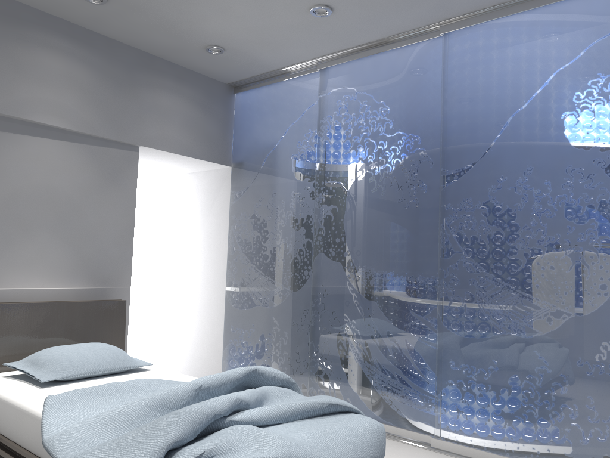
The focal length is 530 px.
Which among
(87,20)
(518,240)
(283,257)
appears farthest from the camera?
(283,257)

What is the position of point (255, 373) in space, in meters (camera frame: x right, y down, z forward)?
(-0.25, 0.72, 2.64)

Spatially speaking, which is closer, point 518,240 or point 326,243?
point 518,240

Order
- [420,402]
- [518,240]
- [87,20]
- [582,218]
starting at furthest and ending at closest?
[87,20], [420,402], [518,240], [582,218]

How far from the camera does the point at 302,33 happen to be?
147 inches

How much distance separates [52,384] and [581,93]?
130 inches

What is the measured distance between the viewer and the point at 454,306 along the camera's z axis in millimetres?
3292

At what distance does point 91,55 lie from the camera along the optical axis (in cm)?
381

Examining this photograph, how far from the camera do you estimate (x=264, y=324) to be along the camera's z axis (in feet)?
14.5

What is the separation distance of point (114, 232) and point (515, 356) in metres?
2.89

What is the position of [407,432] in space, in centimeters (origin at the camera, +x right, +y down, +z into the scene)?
(67, 133, 346)

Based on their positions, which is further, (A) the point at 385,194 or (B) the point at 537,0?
(A) the point at 385,194

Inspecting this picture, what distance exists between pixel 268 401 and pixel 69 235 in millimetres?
2083

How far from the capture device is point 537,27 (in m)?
3.10

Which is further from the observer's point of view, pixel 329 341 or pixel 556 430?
pixel 329 341

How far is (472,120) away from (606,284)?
4.04 ft

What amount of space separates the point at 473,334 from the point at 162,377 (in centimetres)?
188

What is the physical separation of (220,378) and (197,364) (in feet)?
8.67

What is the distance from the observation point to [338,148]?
4.02 meters

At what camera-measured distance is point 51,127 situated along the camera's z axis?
3626 millimetres

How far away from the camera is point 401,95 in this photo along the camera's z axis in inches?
145

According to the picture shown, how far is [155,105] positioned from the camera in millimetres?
4230

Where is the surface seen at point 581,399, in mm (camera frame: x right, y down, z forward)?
(1463, 902, 2793)
